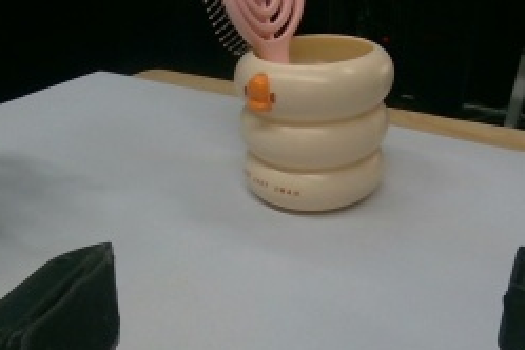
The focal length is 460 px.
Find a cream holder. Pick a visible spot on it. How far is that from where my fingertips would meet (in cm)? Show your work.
Where the fingertips would meet: at (299, 270), depth ~ 11.2 cm
Cream holder: at (315, 114), depth ~ 27.5 cm
Ahead = object depth - fingertip depth = 27.5 - 11.2 = 16.3 cm
Right of the fingertips ~ 2.2 cm
Down from the fingertips ~ -8.4 cm
Total distance = sqrt(ahead**2 + right**2 + down**2) = sqrt(16.3**2 + 2.2**2 + (-8.4)**2) = 18.5 cm
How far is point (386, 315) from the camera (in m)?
0.237
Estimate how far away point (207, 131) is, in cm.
45.1
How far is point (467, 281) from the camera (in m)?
0.254
